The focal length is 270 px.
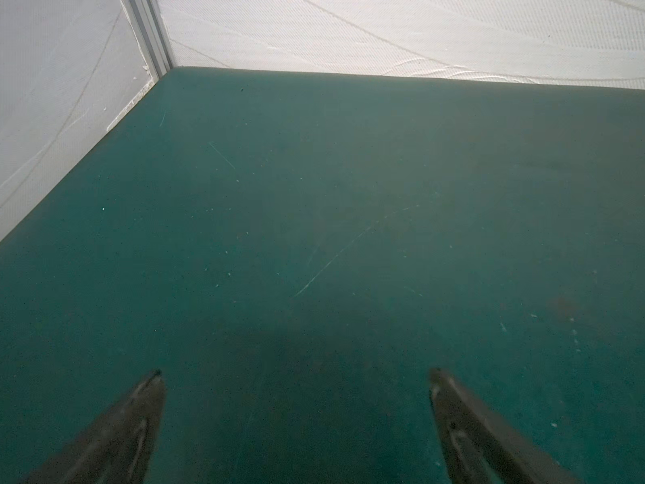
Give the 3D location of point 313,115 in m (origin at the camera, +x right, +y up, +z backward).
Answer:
(-0.012, 0.136, -0.308)

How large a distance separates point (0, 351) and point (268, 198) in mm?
198

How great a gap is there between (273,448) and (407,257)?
0.137 metres

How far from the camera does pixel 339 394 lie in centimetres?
15.0

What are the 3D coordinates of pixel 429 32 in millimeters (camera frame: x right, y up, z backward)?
(129, 239, -338)

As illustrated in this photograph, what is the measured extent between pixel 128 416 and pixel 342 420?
0.103 metres

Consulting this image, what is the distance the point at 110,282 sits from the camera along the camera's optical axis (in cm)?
17.9

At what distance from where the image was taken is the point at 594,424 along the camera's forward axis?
0.151 m

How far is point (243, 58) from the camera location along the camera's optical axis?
1.252 ft

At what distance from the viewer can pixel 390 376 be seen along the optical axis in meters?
0.157

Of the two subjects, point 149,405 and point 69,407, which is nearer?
point 149,405

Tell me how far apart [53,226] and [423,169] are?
0.326 meters

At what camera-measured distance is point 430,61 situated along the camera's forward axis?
0.361 meters

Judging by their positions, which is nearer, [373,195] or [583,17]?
[373,195]

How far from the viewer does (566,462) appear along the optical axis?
0.464 ft

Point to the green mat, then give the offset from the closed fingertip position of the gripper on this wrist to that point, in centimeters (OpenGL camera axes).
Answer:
(290,210), offset (-1.7, 7.3, -12.9)

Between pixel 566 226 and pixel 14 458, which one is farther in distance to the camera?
pixel 566 226

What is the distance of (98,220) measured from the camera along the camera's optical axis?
0.689 feet
